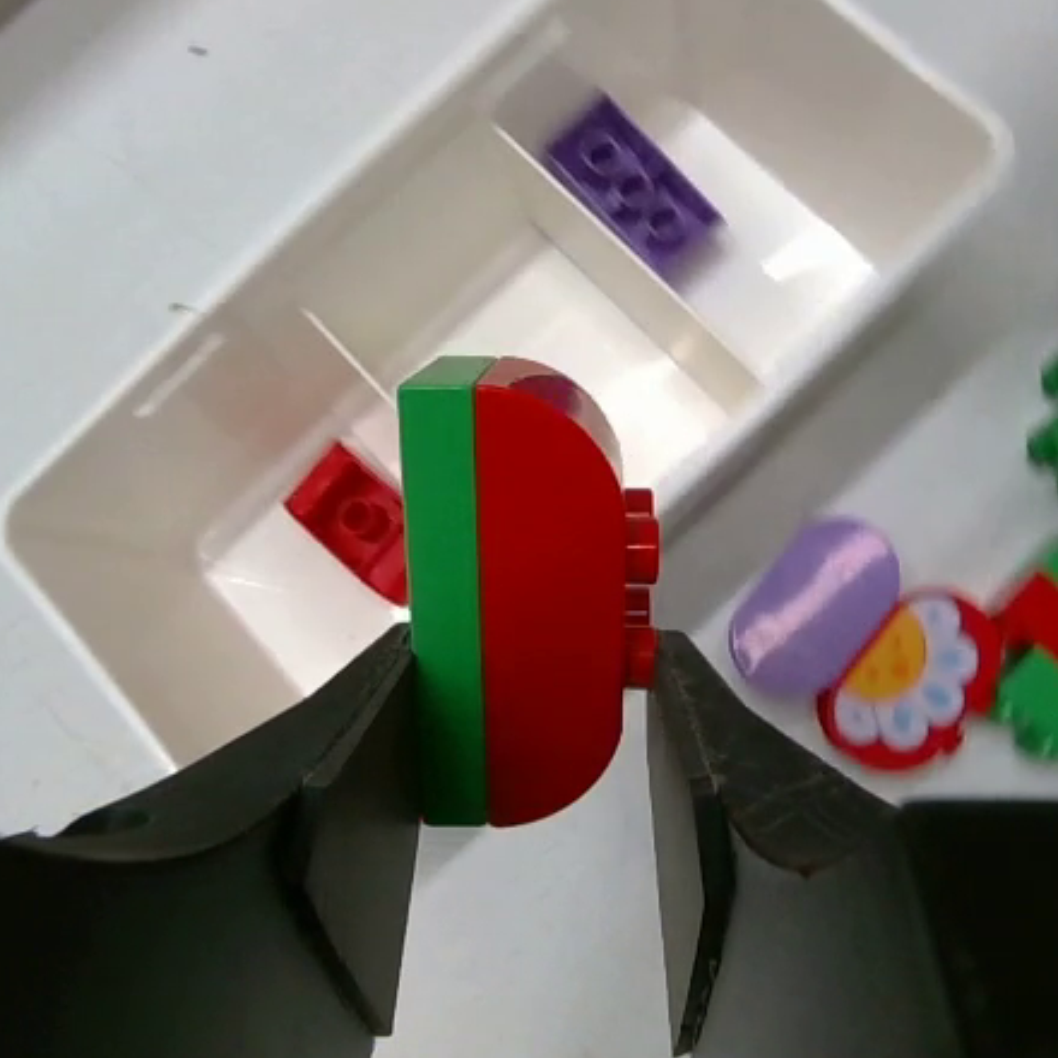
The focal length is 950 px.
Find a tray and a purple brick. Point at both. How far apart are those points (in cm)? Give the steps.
Tray: at (92, 587), depth ≈ 30.0 cm
Purple brick: at (640, 181), depth ≈ 33.9 cm
Offset across the image ≈ 22.9 cm
Depth offset = 33.9 - 30.0 = 3.9 cm
Straight-line distance = sqrt(offset across the image^2 + depth offset^2) = sqrt(22.9^2 + 3.9^2) = 23.2 cm
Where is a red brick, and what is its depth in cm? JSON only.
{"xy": [357, 515], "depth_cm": 34.3}
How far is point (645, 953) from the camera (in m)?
0.328
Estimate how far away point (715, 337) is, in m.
0.289
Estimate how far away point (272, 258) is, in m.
0.284
